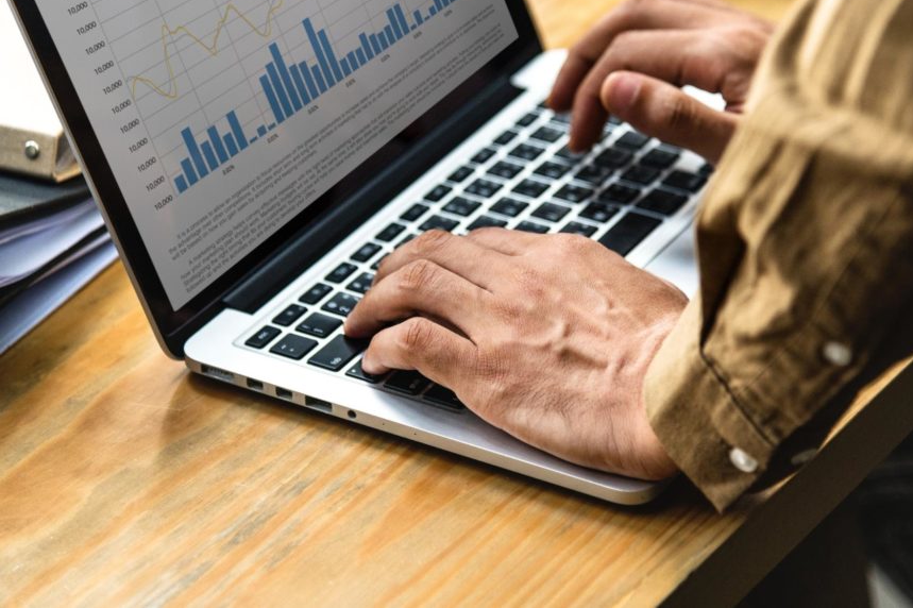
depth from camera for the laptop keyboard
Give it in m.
0.874 m
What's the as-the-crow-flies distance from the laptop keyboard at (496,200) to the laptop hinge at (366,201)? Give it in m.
0.066 m
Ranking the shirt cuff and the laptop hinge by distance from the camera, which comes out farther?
The laptop hinge
